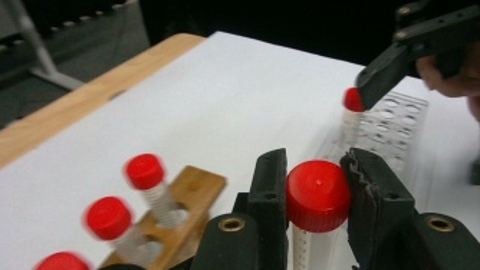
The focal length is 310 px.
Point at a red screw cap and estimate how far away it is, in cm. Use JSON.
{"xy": [144, 170], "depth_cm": 17.5}
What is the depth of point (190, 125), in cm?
41.6
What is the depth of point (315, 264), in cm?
10.6
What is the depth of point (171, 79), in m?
0.495
